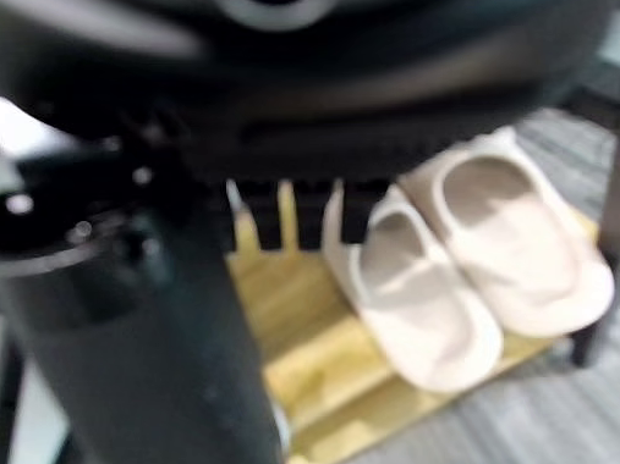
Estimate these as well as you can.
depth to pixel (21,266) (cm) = 5.0
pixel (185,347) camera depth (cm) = 6.0
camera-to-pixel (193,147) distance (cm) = 6.2
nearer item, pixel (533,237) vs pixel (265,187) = pixel (265,187)
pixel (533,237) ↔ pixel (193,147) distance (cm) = 32.4
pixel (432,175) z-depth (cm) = 35.4
